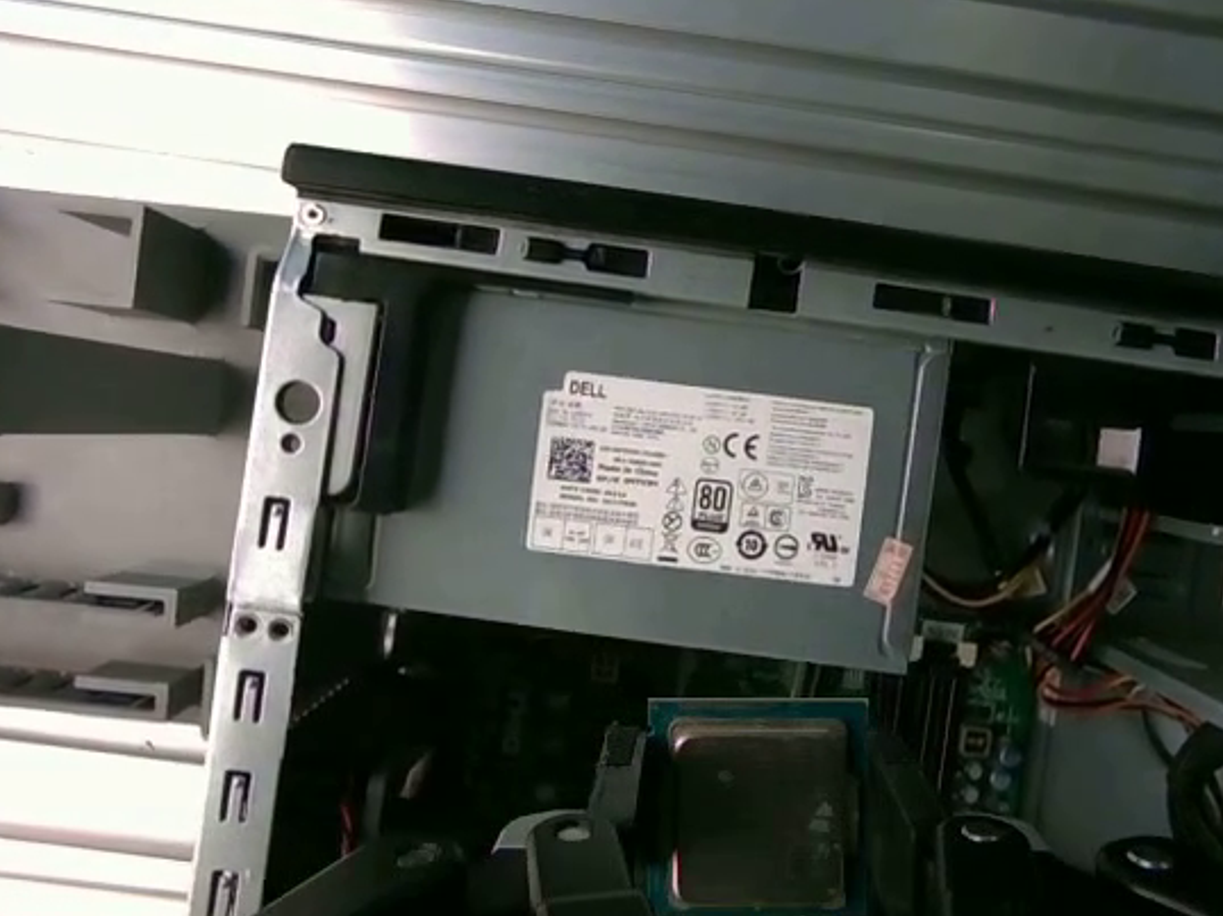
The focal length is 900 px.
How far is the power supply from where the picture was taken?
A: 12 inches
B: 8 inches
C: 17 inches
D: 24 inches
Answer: B
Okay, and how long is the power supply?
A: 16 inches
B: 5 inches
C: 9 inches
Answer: B
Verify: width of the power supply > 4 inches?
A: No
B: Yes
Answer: A
